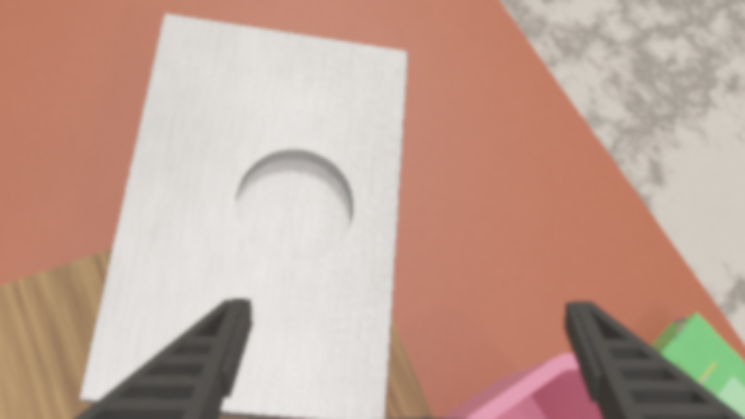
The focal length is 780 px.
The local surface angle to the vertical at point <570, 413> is 0°.
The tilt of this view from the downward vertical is 21°.
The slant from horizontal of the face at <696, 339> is 1°.
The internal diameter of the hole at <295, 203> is 5 cm.
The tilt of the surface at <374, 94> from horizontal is 0°.
